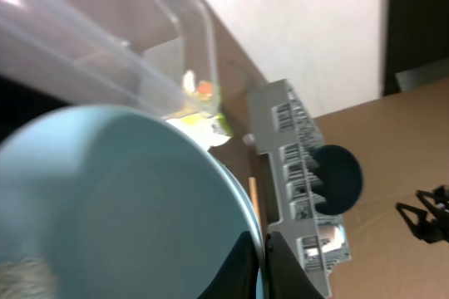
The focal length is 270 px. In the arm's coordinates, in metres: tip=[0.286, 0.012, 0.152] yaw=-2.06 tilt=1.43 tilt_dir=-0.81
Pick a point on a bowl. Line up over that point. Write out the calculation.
Bowl: at (111, 207)
Where the gripper would land: (67, 280)
Offset right in the image ≈ -0.009 m, after correcting for the viewing angle (in raw pixels, the point is right of the landing spot)
Offset up in the image ≈ 0.029 m
Image right, in the arm's axes = (cos(yaw), sin(yaw)) = (cos(-2.06), sin(-2.06)) = (-0.470, -0.883)
Image up, in the arm's axes = (-sin(yaw), cos(yaw)) = (0.883, -0.470)
Move = offset right × image right + offset up × image up = -0.009 × (-0.470, -0.883) + 0.029 × (0.883, -0.470) = (0.030, -0.006) m
Goal = tip + move = (0.286, 0.012) + (0.030, -0.006) = (0.316, 0.006) m
Length of the move = √(0.030² + (-0.006)²) = 0.031 m
Lined up before moving (within 0.02 m)? 0.031 ≥ 0.02, so no
